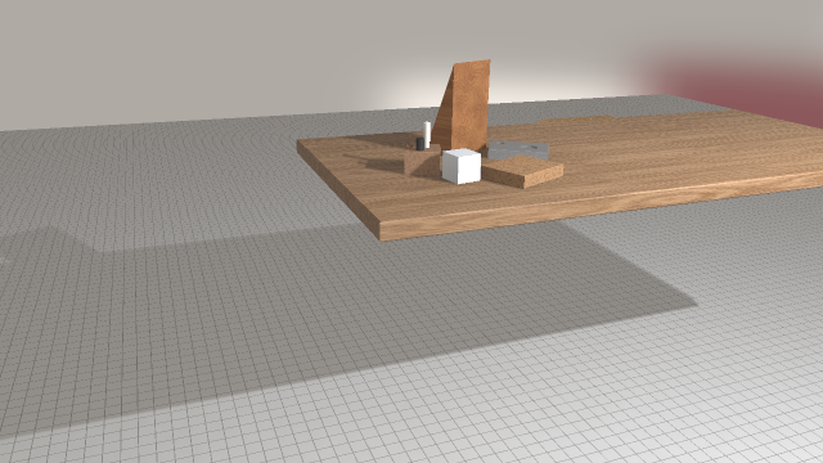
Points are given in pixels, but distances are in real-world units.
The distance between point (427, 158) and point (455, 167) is 6.5 cm.
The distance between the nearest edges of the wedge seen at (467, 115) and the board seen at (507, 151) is 1.0 cm.
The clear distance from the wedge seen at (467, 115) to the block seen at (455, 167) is 11.0 cm.
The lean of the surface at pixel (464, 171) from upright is 0 degrees.
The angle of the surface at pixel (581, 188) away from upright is 90 degrees.
